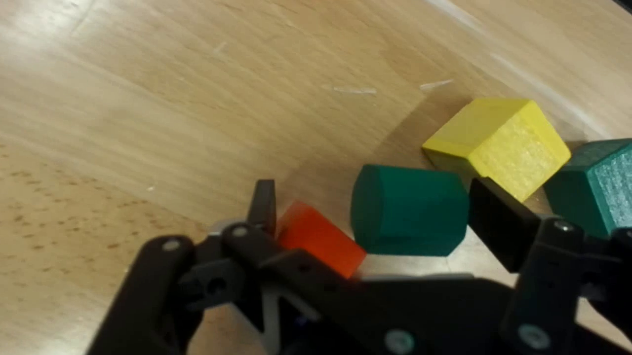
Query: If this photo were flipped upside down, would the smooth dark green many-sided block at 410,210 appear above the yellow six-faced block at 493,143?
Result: yes
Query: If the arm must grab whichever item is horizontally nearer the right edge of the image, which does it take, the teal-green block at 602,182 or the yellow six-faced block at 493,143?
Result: the teal-green block
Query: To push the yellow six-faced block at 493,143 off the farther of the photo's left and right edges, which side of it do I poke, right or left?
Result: right
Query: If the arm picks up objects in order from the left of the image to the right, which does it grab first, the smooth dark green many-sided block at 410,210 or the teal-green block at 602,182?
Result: the smooth dark green many-sided block
